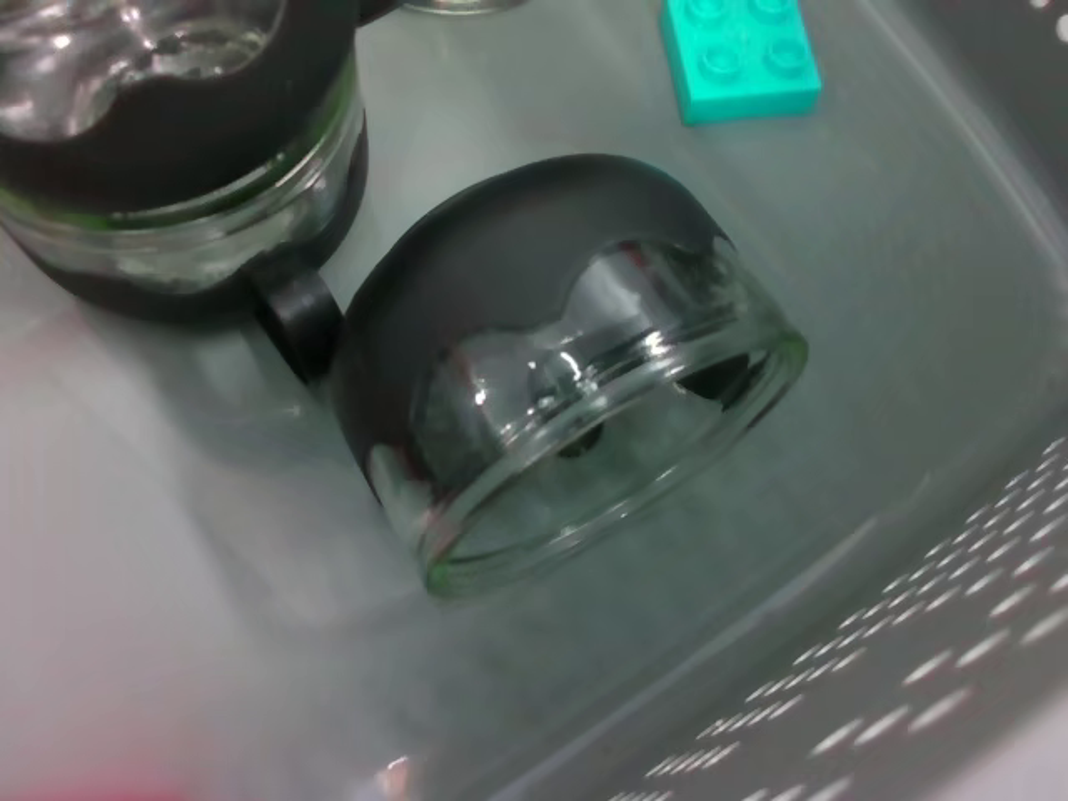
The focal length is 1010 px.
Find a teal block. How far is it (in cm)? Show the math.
Location: (741, 57)
Endpoints: (671, 63), (809, 49)
Size in pixels = sqrt((809 - 671)^2 + (63 - 49)^2) = 139 px
Actual size: about 3.1 cm
Depth = focal length * actual size / size in pixels = 1010 * 3.1 / 139 = 22.5 cm
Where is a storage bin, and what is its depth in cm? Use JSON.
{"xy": [952, 269], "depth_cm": 22.7}
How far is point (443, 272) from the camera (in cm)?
15.2
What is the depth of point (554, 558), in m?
0.20
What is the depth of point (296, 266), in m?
0.18
